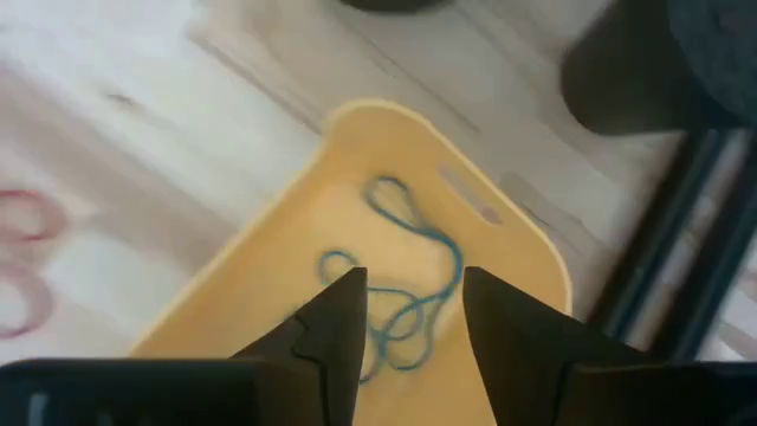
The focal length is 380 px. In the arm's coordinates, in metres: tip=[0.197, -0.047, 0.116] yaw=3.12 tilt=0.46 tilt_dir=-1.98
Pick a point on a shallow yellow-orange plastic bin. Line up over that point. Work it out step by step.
Shallow yellow-orange plastic bin: pixel (258, 279)
Where the gripper would land: (358, 260)
Offset right in the image ≈ -0.060 m
Offset up in the image ≈ -0.011 m
Image right, in the arm's axes = (cos(yaw), sin(yaw)) = (cos(3.12), sin(3.12)) = (-1.000, 0.022)
Image up, in the arm's axes = (-sin(yaw), cos(yaw)) = (-0.022, -1.000)
Move = offset right × image right + offset up × image up = -0.060 × (-1.000, 0.022) + (-0.011) × (-0.022, -1.000) = (0.060, 0.010) m
Target = tip + move = (0.197, -0.047) + (0.060, 0.010) = (0.257, -0.037) m
Length of the move = √(0.060² + 0.010²) = 0.061 m
Lined up before the move (within 0.02 m)? 0.061 ≥ 0.02, so no
